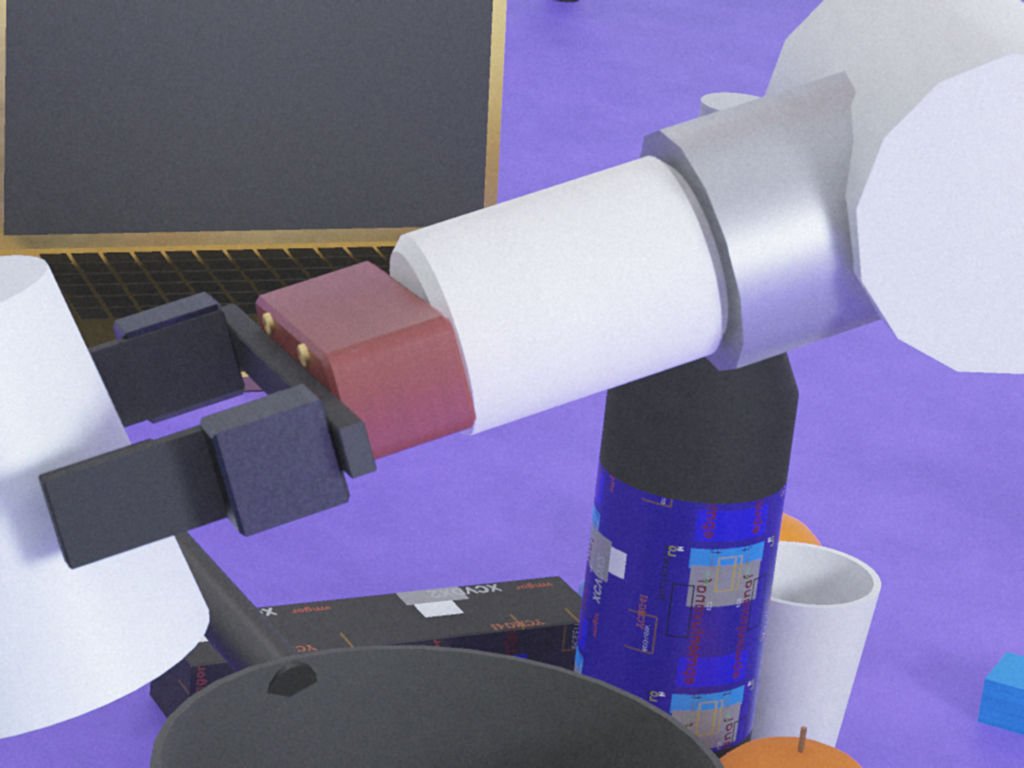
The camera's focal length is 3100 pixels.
The camera is separated from the surface at (227, 10) by 1.8 metres.
The image puts the laptop at (237, 141) at a depth of 1.9 metres.
Between the surface at (487, 691) and the surface at (59, 271), the distance is 0.7 metres.
From the surface at (447, 713) to the laptop at (237, 141) it is 0.8 metres.
Between the surface at (39, 516) and the surface at (589, 79), the one that comes first in depth is the surface at (39, 516).
Seen from the camera, the surface at (624, 341) lies at a depth of 0.7 metres.
From the viewpoint of this photo, the surface at (447, 713) is 1.2 metres away.
The distance between the lens and the surface at (487, 691) is 1.1 metres.
